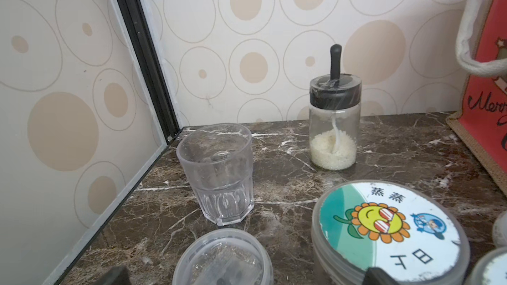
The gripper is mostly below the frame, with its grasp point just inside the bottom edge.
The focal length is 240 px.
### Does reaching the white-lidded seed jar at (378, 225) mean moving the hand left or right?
right

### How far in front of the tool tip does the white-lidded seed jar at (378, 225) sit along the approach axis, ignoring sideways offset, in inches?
1.8 inches

